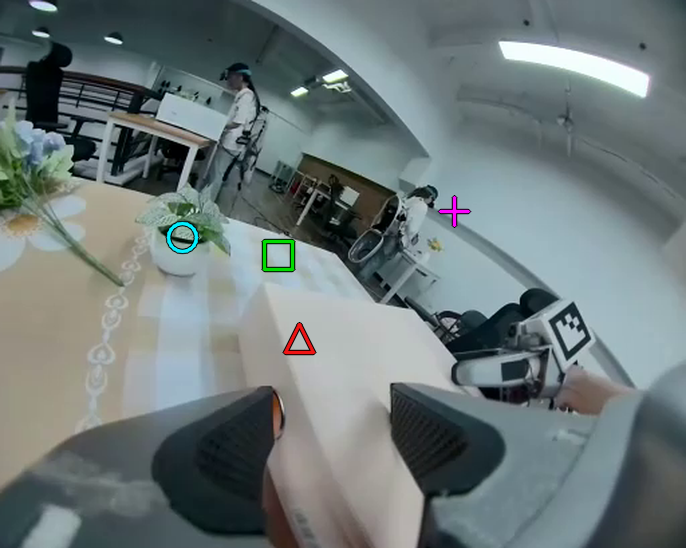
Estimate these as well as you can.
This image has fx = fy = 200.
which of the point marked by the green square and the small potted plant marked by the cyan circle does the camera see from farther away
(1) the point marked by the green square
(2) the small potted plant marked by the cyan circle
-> 1
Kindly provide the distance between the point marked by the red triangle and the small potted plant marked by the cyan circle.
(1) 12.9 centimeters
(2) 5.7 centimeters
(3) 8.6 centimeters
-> 1
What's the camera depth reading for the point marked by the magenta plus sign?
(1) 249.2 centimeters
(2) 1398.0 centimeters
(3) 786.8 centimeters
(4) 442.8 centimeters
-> 1
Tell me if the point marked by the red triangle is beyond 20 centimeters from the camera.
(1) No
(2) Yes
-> 1
